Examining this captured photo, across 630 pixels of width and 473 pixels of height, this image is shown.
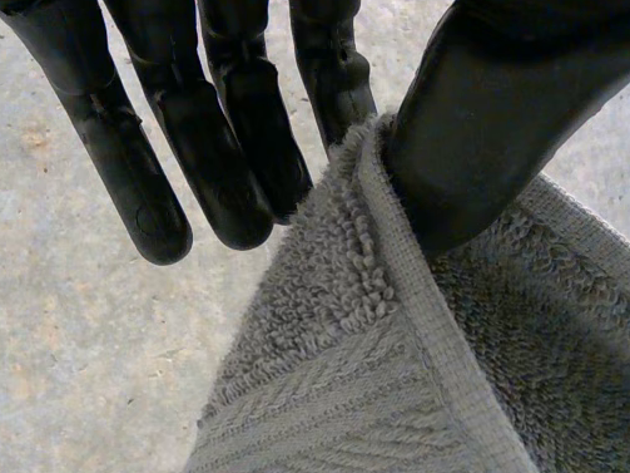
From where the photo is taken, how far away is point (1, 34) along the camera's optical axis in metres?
0.53

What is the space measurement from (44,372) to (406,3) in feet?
2.22

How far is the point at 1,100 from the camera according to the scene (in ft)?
1.72

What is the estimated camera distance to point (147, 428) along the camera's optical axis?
1.846ft

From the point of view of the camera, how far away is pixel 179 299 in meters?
0.58

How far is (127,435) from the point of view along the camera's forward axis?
0.55m

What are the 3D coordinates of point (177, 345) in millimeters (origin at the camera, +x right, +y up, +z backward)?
(-165, -130, -580)

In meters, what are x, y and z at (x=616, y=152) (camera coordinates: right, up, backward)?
(0.535, 0.148, -0.878)

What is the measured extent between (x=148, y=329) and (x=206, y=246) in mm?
118

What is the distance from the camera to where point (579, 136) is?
845mm

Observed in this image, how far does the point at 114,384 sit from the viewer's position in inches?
21.73

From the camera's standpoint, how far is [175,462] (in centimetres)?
57.2

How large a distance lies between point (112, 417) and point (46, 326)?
4.95 inches

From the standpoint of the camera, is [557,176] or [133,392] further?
[557,176]

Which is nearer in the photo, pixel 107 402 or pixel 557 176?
pixel 107 402

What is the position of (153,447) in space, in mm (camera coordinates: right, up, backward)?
(-190, -248, -564)

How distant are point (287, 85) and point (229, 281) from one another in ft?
0.87

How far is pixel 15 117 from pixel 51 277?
0.18m

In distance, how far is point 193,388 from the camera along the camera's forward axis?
58.4 centimetres

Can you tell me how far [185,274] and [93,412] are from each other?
18.6 cm
